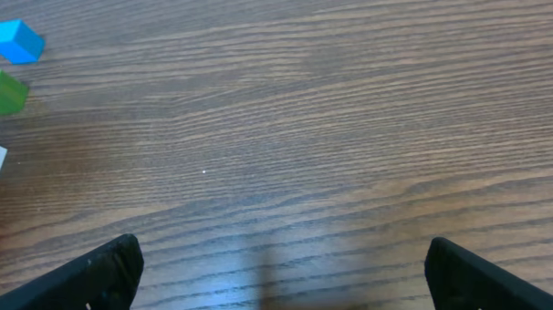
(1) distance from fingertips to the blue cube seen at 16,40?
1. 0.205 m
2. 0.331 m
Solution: 2
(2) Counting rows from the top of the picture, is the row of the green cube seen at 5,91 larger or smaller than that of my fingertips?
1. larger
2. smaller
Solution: 2
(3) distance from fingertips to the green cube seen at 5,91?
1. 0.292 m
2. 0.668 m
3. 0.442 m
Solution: 1
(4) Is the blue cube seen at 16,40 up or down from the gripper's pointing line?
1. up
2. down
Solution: 1
